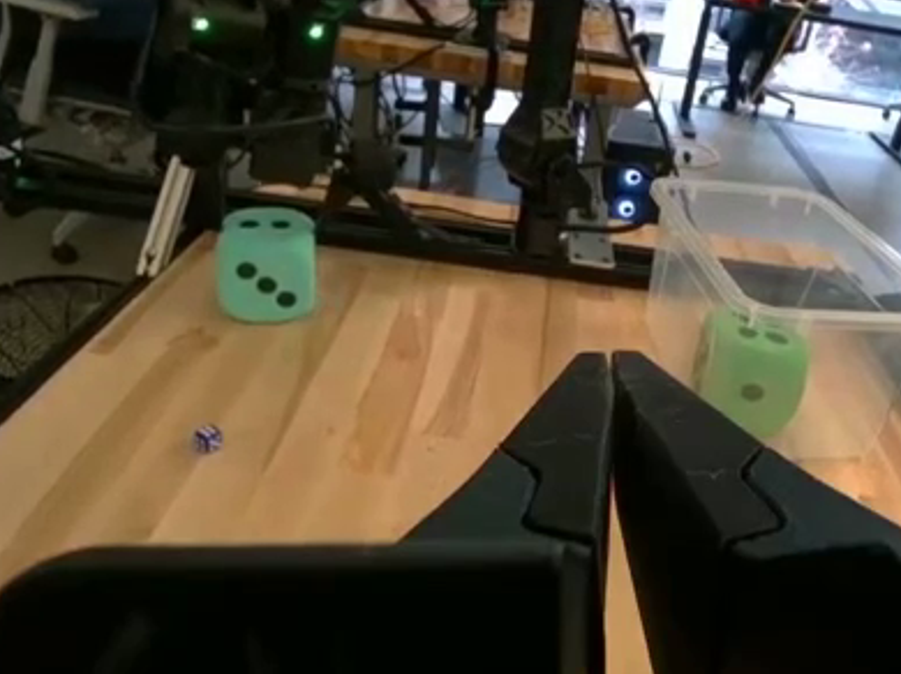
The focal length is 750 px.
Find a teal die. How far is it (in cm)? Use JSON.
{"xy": [266, 243], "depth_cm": 65.9}
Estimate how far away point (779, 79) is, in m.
4.649
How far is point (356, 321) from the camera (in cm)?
69.4
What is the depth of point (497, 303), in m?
0.762
